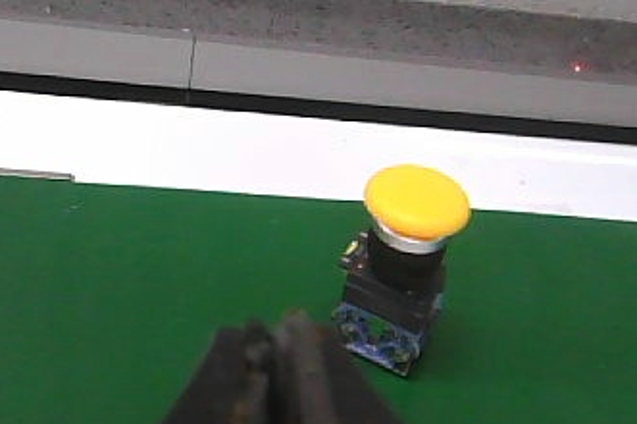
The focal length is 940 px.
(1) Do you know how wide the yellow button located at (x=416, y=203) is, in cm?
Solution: 3.7
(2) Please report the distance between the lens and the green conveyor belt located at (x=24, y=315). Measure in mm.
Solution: 367
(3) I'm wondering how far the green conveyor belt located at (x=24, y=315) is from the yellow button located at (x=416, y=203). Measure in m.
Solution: 0.158
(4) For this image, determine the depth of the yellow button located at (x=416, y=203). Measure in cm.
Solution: 32.6
